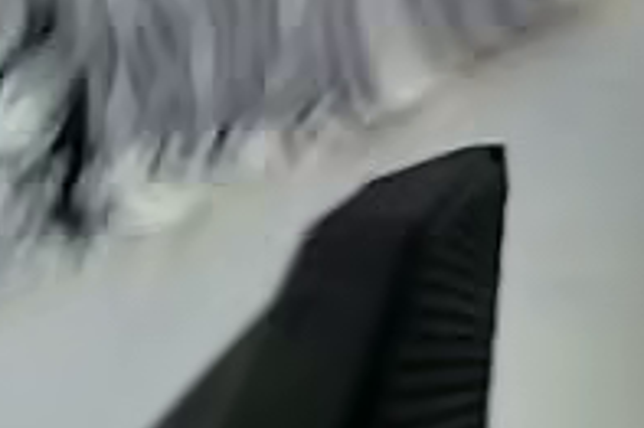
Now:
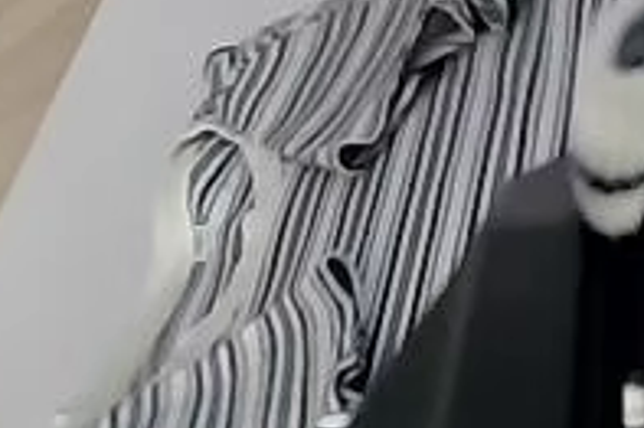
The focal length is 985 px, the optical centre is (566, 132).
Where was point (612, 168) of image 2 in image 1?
moved
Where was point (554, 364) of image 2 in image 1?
on the gripper
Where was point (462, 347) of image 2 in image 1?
on the gripper
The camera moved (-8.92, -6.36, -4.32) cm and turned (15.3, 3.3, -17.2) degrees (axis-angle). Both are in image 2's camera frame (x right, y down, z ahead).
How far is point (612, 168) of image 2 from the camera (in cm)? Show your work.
In image 1: it moved, so can't triangulate
Depth by eye ≈ 7.8 cm
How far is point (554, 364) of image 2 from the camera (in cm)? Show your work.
In image 1: it moves with the camera, so can't triangulate
Depth by eye ≈ 6.5 cm
